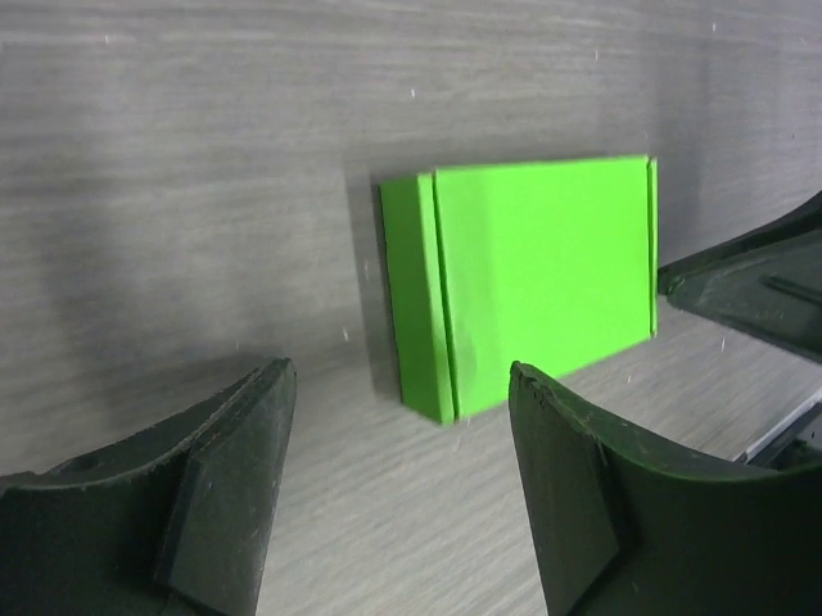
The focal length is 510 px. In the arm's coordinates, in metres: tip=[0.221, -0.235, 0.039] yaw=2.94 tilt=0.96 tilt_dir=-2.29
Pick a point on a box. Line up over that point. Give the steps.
Box: at (523, 262)
Spot straight below the gripper: (355, 358)
Gap right in the image: about 0.050 m
Gap up in the image: about 0.033 m
Image right, in the arm's axes = (cos(yaw), sin(yaw)) = (cos(2.94), sin(2.94)) = (-0.980, 0.200)
Image up, in the arm's axes = (-sin(yaw), cos(yaw)) = (-0.200, -0.980)
Move = gap right * image right + gap up * image up = 0.050 * (-0.980, 0.200) + 0.033 * (-0.200, -0.980) = (-0.056, -0.022) m
New position = tip + move = (0.221, -0.235) + (-0.056, -0.022) = (0.165, -0.257) m
Distance to move = sqrt((-0.056)^2 + (-0.022)^2) = 0.060 m
Already lined up (within 0.02 m)? 0.060 >= 0.02, so no
